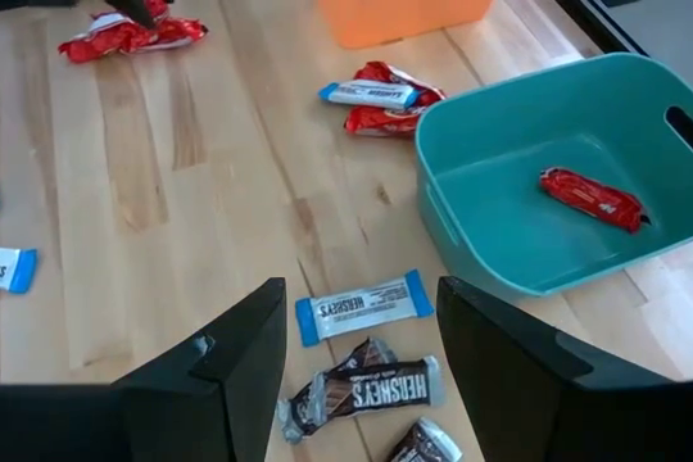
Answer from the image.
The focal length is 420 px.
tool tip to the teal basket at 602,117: 33.5 centimetres
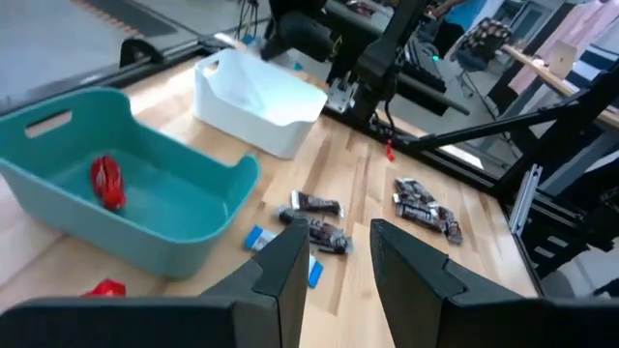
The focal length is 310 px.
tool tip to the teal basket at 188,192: 30.3 centimetres
